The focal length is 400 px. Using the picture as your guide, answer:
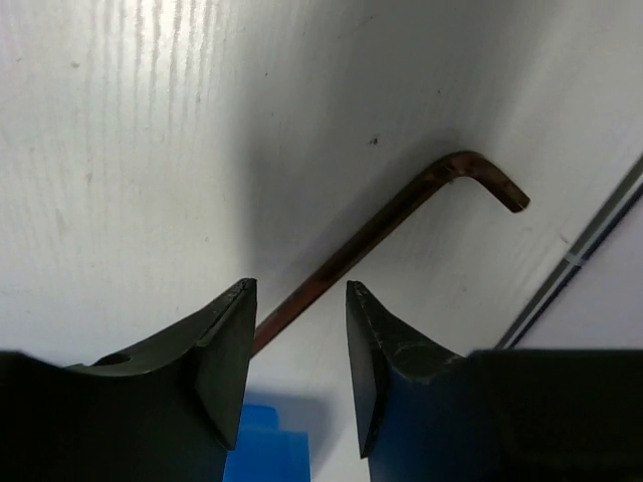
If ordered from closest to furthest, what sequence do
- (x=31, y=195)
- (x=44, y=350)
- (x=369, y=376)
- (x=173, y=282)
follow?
(x=369, y=376) < (x=31, y=195) < (x=173, y=282) < (x=44, y=350)

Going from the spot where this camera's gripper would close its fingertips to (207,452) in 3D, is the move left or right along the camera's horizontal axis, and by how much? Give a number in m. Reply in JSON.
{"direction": "left", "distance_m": 0.018}

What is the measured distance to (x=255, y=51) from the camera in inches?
4.61

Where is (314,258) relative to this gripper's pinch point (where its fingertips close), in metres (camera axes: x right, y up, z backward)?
(0.006, 0.011, -0.017)

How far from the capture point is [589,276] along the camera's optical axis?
0.18 meters

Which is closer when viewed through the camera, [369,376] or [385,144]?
[369,376]

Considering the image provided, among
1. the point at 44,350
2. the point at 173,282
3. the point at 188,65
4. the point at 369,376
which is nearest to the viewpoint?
the point at 369,376

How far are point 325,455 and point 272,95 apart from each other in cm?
25.0

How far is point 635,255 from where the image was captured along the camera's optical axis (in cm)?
17.5

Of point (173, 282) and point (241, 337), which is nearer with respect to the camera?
point (241, 337)

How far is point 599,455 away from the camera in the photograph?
2.9 centimetres

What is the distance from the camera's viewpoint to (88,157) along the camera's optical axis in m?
0.13

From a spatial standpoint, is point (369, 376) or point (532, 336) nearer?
point (369, 376)

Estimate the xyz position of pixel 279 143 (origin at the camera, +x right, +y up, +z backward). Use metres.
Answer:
(-0.012, 0.035, -0.135)

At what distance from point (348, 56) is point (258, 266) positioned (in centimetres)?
8.9

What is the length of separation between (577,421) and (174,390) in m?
0.06

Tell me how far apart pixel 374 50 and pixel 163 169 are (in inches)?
3.17

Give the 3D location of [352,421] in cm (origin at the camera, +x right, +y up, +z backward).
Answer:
(2.4, -11.3, -25.1)

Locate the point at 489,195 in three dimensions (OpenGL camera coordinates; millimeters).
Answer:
(68, 19, -153)

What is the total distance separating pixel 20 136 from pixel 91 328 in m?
0.10

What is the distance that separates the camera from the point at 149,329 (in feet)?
0.62

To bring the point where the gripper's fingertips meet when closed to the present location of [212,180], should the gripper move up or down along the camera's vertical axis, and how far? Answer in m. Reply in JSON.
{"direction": "up", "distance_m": 0.040}

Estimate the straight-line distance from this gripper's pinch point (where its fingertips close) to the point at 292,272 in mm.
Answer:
22

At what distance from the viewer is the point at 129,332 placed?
0.19 meters

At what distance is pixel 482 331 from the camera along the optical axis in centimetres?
20.3

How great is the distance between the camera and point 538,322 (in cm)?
20.0
